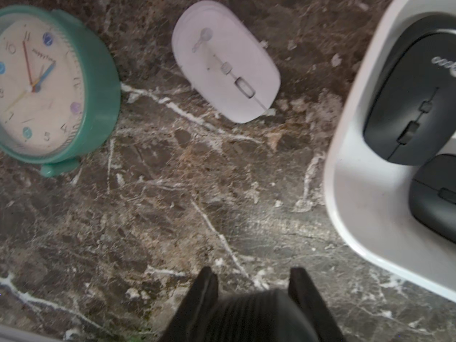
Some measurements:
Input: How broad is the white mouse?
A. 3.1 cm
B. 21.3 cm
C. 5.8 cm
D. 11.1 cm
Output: C
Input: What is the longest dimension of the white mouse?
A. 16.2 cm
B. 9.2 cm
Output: B
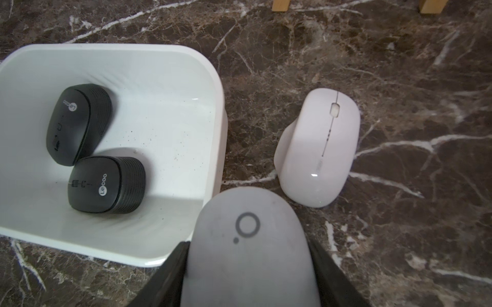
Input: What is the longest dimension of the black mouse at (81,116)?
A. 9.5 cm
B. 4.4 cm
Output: A
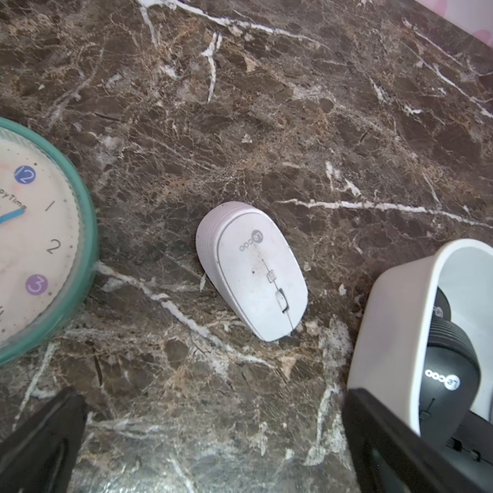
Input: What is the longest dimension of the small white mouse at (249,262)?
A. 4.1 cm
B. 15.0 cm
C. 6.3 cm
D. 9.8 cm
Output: D
